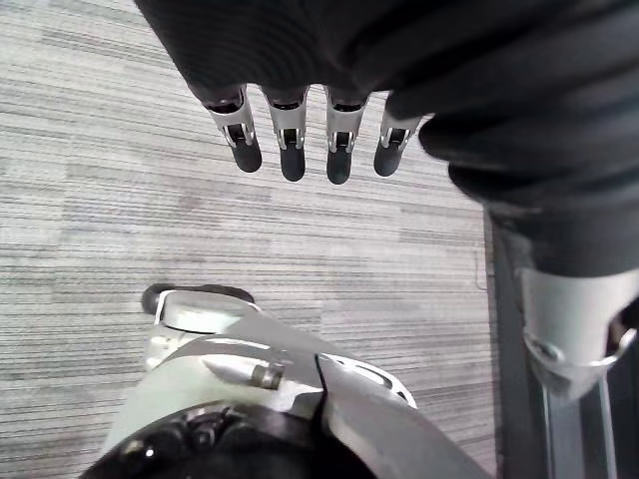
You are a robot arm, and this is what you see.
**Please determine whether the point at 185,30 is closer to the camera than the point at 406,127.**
Yes.

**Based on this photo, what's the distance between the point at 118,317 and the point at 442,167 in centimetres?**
The distance is about 74.9 cm.

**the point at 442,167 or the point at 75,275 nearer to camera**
Should be the point at 75,275.

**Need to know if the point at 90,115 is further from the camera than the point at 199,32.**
Yes.

